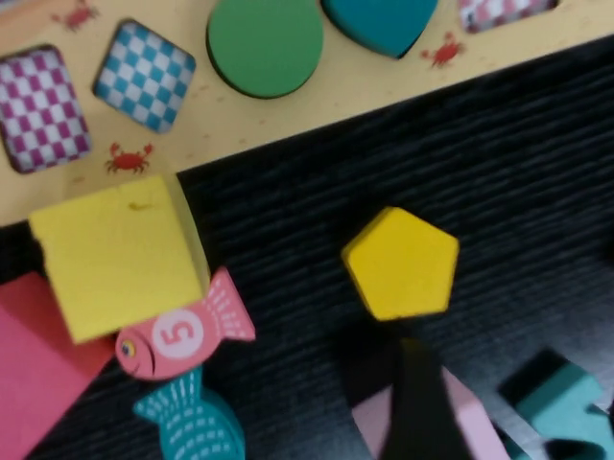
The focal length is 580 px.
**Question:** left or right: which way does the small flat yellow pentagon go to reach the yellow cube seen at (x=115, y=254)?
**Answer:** left

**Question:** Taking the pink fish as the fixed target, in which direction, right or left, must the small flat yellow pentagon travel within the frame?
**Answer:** left

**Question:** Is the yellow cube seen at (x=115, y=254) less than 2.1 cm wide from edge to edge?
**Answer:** No.

